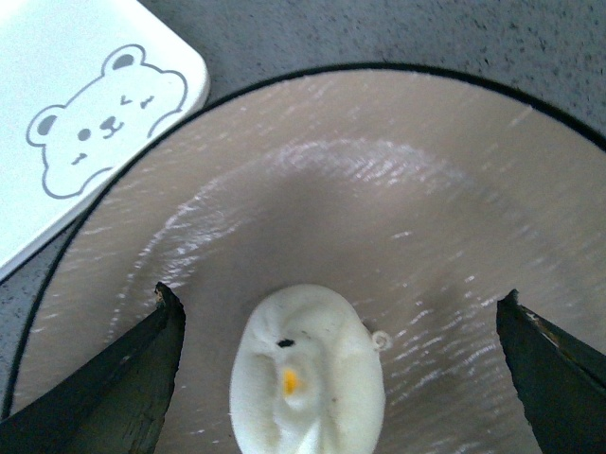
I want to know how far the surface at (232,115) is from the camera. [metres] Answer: In this image, the depth of the surface at (232,115) is roughly 0.16 metres.
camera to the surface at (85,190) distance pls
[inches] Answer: The surface at (85,190) is at a depth of 9 inches.
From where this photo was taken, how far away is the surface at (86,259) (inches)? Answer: The z-distance from the camera to the surface at (86,259) is 6 inches.
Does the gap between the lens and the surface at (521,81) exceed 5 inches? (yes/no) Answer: Yes.
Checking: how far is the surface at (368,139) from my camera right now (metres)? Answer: Relative to the camera, the surface at (368,139) sits at a depth of 0.15 metres.
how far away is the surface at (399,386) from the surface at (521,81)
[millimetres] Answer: Taking depth into account, the surface at (521,81) and the surface at (399,386) are 154 millimetres apart.
